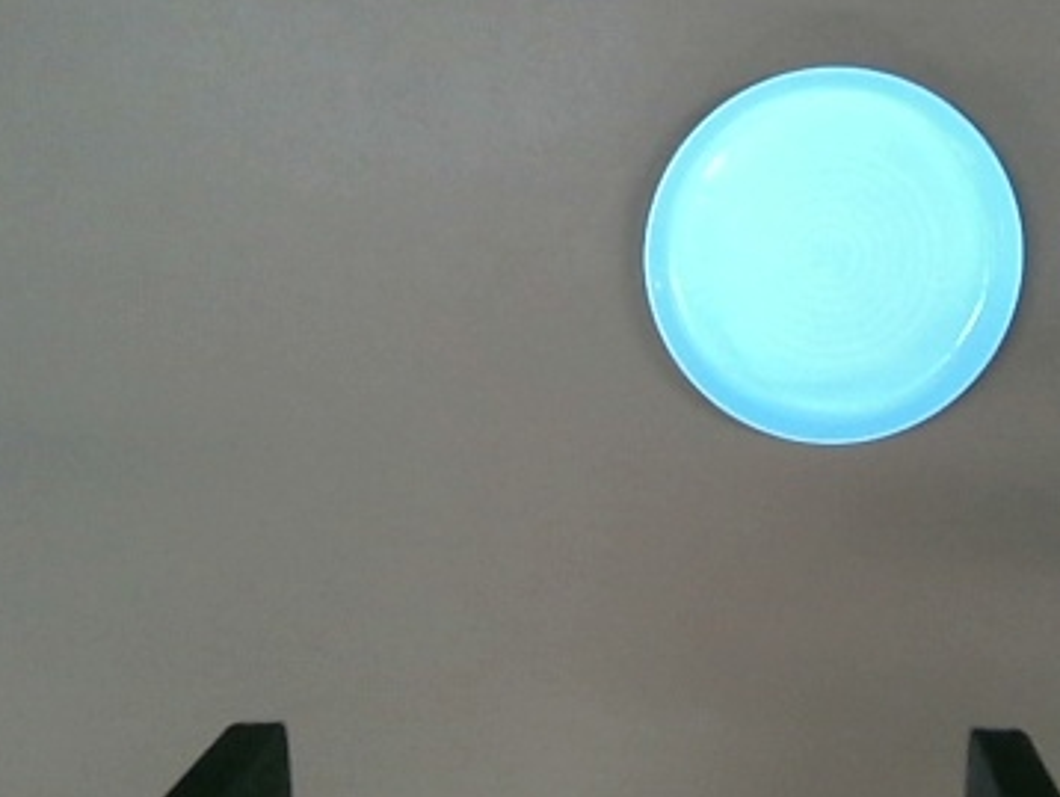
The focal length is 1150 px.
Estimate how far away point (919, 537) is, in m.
0.60
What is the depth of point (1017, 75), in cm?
56.7
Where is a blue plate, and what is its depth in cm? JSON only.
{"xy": [839, 229], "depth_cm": 57.7}
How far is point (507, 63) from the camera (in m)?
0.58
